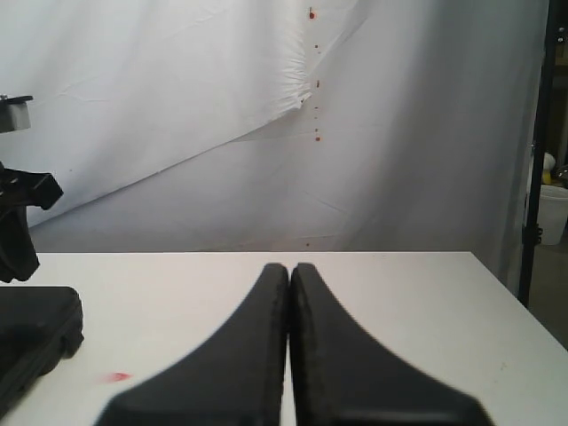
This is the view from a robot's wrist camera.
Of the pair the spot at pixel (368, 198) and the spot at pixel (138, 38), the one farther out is the spot at pixel (368, 198).
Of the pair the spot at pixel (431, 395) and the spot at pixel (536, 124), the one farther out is the spot at pixel (536, 124).
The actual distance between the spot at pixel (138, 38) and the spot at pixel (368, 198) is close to 598 mm.
